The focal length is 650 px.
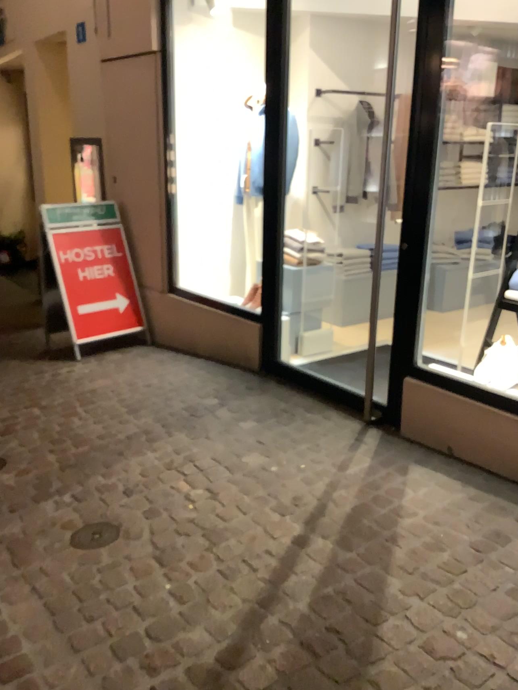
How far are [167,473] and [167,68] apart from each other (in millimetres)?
2991

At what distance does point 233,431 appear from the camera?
345 centimetres

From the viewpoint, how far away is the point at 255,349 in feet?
14.0

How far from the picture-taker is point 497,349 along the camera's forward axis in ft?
10.6

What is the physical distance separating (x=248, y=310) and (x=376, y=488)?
74.1 inches

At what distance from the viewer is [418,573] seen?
225 centimetres

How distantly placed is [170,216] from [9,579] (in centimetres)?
312

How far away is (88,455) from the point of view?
10.6 ft

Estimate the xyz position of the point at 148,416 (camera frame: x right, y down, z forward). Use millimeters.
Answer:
(-624, 404, 3690)

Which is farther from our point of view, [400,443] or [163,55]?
[163,55]

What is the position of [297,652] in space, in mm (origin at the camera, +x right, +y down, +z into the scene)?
(111, 888, 1905)

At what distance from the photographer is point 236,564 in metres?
2.33

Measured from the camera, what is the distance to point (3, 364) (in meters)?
4.78

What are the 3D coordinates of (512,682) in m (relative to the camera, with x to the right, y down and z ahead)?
(0.68, 0.91, 1.79)

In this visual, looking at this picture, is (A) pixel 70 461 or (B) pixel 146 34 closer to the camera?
(A) pixel 70 461

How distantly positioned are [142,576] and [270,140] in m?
2.55

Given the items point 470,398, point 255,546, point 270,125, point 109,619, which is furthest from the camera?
point 270,125

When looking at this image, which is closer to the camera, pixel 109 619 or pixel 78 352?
pixel 109 619

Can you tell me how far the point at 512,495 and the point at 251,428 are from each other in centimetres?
133

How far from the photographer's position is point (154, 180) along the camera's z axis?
480cm

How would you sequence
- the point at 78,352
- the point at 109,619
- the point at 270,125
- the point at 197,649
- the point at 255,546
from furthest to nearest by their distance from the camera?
the point at 78,352 → the point at 270,125 → the point at 255,546 → the point at 109,619 → the point at 197,649

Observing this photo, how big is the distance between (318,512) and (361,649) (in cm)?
77

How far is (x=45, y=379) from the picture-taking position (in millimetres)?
4393
